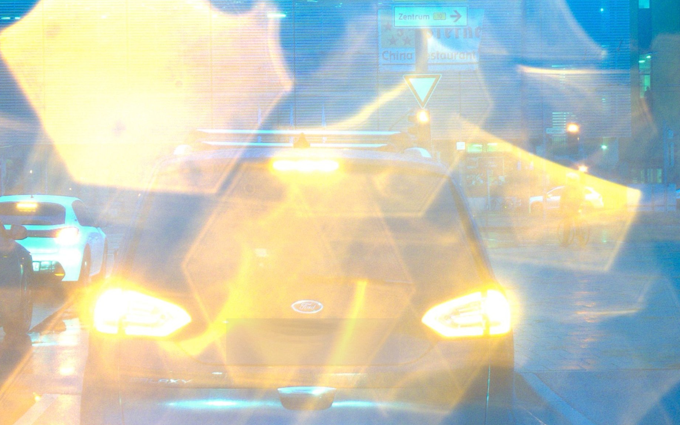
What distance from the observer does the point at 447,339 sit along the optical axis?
4829 mm

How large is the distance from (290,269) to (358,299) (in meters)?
0.28

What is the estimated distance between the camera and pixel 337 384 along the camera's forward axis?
470 cm

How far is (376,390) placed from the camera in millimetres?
4707

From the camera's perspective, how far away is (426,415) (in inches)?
188

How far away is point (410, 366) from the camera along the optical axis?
15.3 feet

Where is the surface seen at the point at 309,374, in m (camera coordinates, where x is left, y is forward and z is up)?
(0.11, 4.68, -0.60)

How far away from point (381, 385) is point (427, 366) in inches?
8.3

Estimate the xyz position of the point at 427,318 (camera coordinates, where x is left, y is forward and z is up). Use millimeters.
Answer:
(-327, 4698, -394)

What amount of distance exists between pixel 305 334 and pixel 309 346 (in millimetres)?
58

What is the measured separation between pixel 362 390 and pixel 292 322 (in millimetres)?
364

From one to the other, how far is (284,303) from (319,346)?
209mm

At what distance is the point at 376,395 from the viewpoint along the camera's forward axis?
4697mm

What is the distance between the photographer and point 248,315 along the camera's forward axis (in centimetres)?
469

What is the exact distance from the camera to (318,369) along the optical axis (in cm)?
469

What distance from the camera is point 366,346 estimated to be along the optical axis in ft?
15.5

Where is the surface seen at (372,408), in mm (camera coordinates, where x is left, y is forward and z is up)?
(-121, 4649, -719)

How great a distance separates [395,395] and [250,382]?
21.5 inches
